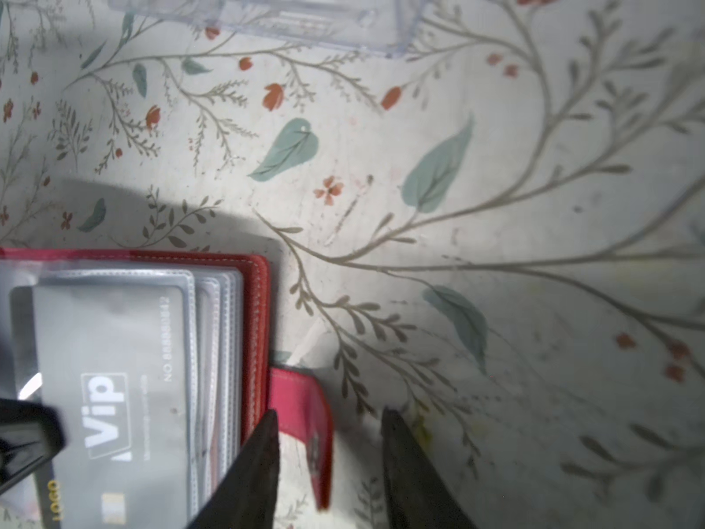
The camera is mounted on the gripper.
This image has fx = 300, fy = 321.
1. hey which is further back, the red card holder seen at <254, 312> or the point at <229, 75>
the point at <229, 75>
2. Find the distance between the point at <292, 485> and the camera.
68 mm
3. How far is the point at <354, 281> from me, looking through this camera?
108 mm
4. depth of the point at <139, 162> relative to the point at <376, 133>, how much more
45 mm
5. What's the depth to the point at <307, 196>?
117 mm
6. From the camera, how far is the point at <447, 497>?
67 mm
